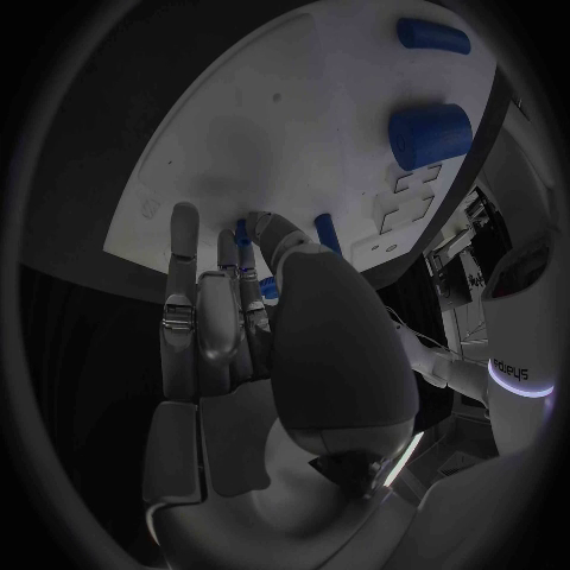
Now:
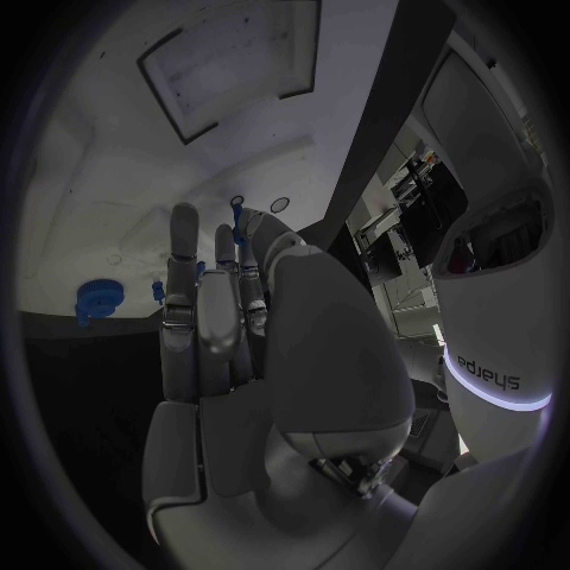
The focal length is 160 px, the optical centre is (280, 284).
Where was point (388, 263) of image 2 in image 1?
[460, 287]
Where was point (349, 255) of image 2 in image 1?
[422, 276]
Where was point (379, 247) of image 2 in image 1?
[451, 270]
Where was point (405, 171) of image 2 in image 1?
[475, 195]
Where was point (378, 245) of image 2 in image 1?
[450, 267]
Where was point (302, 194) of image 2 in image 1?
[403, 242]
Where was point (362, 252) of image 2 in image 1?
[434, 274]
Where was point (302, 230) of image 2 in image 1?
[394, 259]
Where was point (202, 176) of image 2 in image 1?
[367, 237]
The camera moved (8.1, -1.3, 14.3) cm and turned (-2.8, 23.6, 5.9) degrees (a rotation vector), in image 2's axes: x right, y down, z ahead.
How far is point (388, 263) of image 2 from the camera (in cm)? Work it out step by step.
Match in image 1: (460, 287)
Lens distortion: too large to triangulate
Depth by eye ≈ 135.4 cm
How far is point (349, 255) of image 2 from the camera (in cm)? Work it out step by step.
Match in image 1: (422, 276)
Lens distortion: too large to triangulate
Depth by eye ≈ 146.2 cm
